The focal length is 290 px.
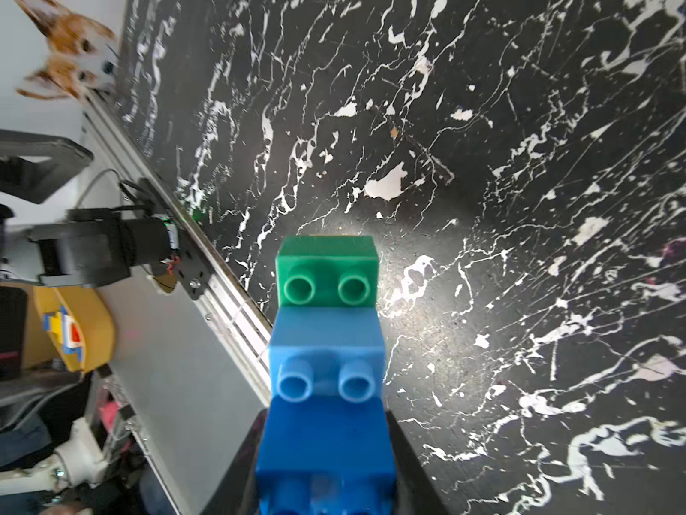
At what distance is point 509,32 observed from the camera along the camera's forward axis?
20.1 cm

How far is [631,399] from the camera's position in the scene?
20.2 centimetres

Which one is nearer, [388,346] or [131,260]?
[388,346]

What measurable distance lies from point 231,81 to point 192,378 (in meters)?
0.431

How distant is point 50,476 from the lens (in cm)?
67.0

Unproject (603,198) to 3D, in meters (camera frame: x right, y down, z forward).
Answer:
(0.167, -0.035, 0.193)

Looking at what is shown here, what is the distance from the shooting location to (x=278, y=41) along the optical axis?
0.288 m

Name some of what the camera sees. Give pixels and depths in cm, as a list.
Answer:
- dark blue brick (325, 450): 6.6 cm

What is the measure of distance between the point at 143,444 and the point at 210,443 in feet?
0.866

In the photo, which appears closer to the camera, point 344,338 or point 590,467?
point 344,338

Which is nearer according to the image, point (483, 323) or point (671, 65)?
point (671, 65)

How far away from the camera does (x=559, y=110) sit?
196 mm

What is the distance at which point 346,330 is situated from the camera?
0.080 m

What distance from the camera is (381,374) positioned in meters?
0.076

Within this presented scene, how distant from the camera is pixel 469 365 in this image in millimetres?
251

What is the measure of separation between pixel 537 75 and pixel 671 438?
0.783ft

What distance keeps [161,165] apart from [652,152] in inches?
20.51

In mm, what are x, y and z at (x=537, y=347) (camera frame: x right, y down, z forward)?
(147, 64, 224)
